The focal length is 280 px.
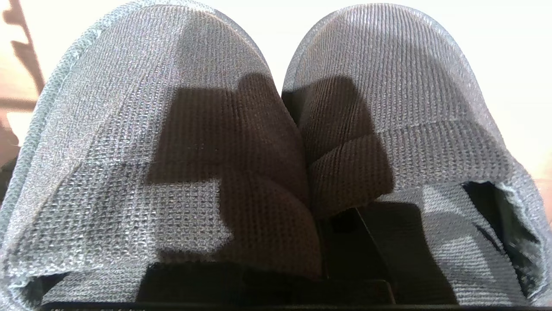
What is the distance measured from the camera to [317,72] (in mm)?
118

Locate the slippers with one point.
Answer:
(151, 130)
